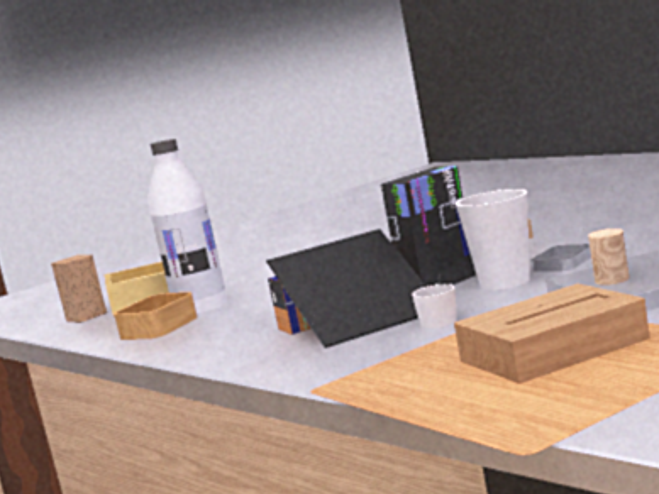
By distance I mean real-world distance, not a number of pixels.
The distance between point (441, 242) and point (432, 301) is 15.6 cm.
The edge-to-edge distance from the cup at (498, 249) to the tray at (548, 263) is 1.5 cm.
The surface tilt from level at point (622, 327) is 90 degrees.
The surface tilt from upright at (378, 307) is 56 degrees.
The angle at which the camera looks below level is 11 degrees.
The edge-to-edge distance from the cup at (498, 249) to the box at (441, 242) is 2.0 cm.
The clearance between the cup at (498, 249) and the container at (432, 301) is 8.2 cm.
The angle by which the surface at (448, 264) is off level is 90 degrees.
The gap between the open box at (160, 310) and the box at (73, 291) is 11.6 cm.
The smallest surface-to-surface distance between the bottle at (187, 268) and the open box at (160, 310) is 1.0 cm.
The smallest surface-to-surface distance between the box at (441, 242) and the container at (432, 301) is 8.9 cm.
